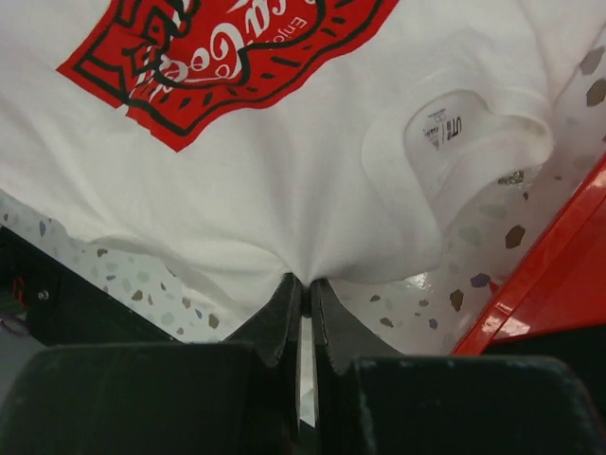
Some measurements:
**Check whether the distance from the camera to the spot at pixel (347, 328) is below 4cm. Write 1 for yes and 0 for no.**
0

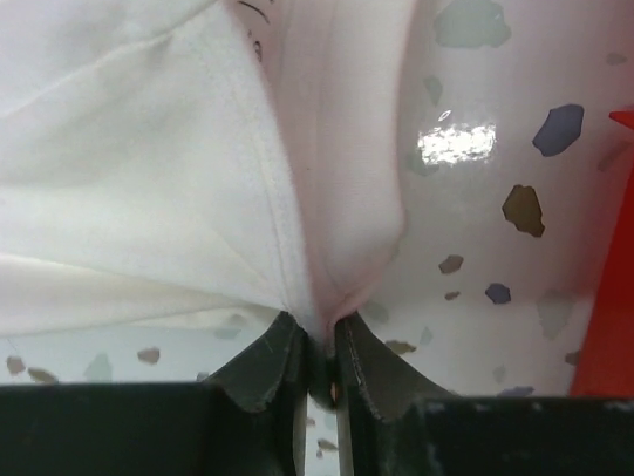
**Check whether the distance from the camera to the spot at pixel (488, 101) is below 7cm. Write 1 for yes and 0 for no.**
0

